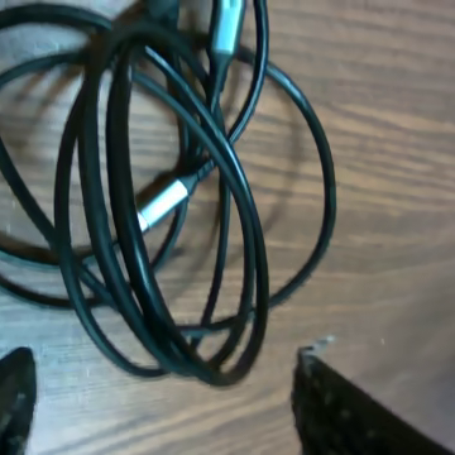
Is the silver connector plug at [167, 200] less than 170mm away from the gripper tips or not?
yes
